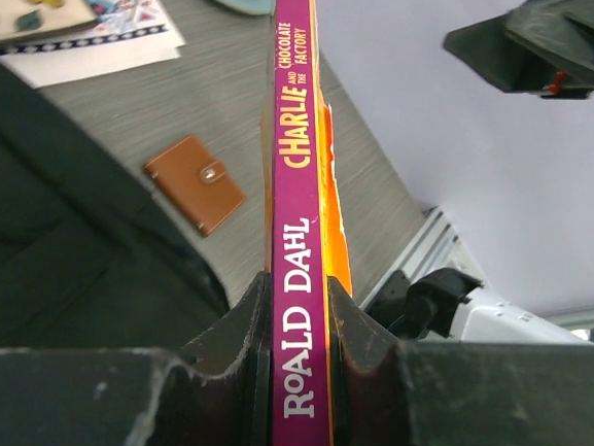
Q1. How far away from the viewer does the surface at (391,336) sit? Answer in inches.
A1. The surface at (391,336) sits about 3.3 in away.

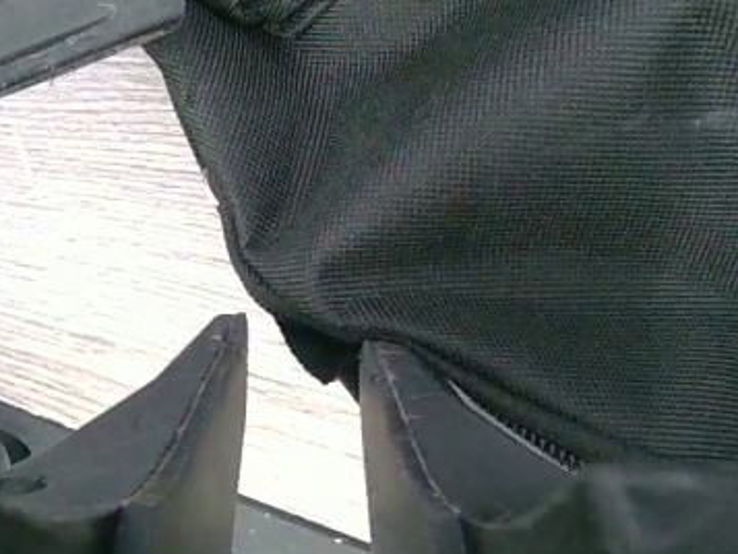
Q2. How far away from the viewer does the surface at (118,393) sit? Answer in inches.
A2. The surface at (118,393) sits about 11.4 in away.

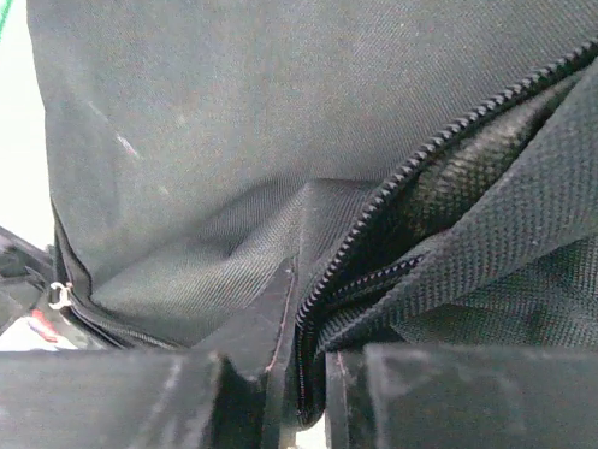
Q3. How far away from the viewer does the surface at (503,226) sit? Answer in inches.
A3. The surface at (503,226) sits about 4.2 in away.

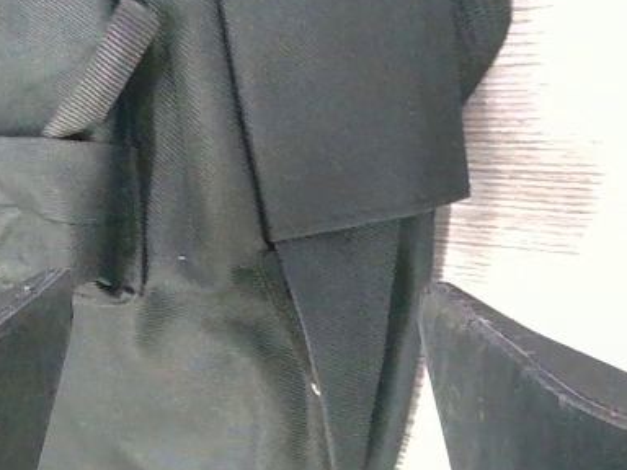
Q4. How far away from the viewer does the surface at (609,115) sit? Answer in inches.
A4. The surface at (609,115) sits about 7.5 in away.

